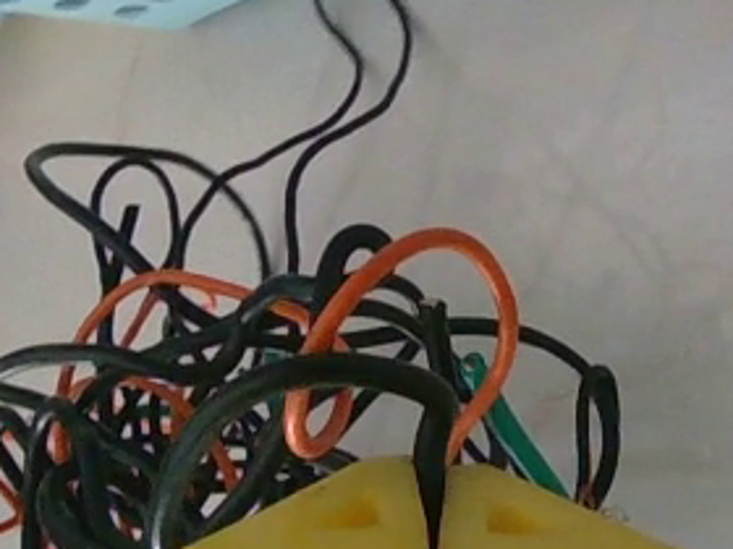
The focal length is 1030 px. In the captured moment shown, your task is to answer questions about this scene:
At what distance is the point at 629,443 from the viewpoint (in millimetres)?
171

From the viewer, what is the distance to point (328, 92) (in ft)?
0.74

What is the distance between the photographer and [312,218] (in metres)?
0.23

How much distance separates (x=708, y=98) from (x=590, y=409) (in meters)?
0.06

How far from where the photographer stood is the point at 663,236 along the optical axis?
16.5 centimetres

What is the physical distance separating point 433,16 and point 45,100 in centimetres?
17.3

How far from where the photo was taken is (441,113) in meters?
0.20

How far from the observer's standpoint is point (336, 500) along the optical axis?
3.38 inches

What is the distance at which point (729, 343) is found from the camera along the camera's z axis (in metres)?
0.16

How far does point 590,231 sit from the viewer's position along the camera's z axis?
175 millimetres

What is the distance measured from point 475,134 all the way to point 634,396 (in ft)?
0.19

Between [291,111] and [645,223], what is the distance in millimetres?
98

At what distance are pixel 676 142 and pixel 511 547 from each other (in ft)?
0.33

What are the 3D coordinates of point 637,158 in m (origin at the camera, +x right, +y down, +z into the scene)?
(0.045, -0.019, 0.167)

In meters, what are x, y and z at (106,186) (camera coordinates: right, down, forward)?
(-0.075, -0.026, 0.300)

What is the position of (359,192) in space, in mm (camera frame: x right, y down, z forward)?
(-1, -18, 219)

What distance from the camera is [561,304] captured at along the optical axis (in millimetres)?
180
